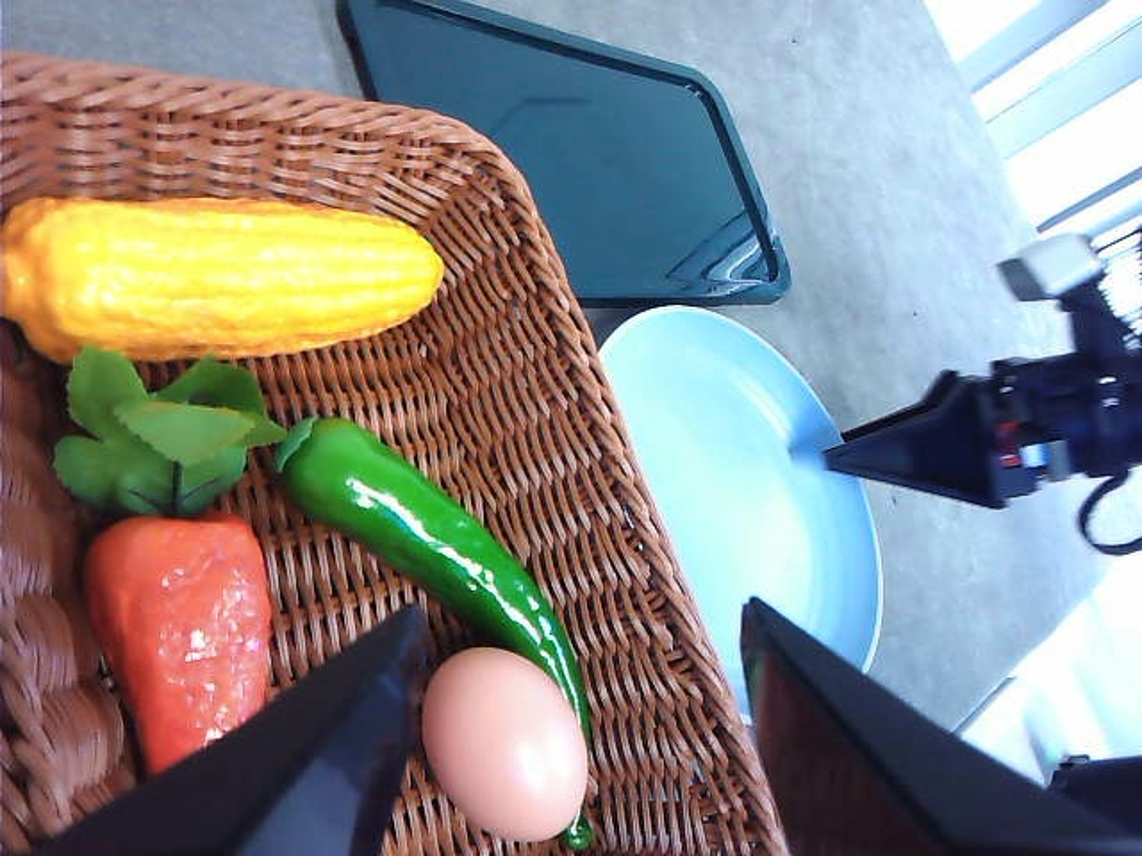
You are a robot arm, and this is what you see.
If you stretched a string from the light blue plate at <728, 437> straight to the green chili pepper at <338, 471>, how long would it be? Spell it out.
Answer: twenty-four centimetres
